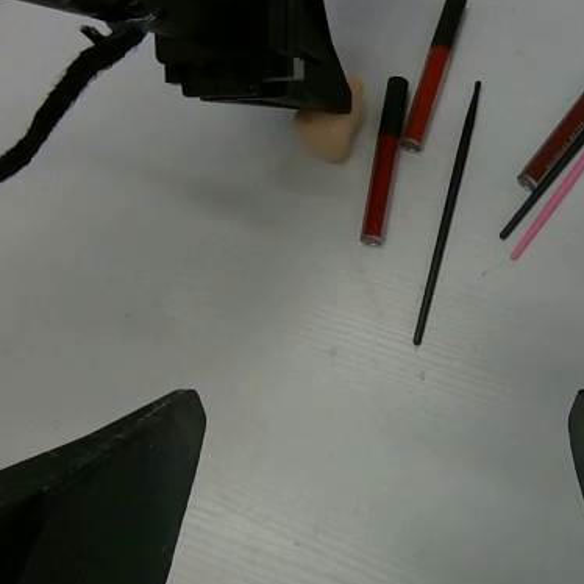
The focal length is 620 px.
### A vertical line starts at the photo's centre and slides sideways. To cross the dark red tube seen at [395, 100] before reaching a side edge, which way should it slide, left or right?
right

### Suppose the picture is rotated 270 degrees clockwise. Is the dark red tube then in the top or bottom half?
top

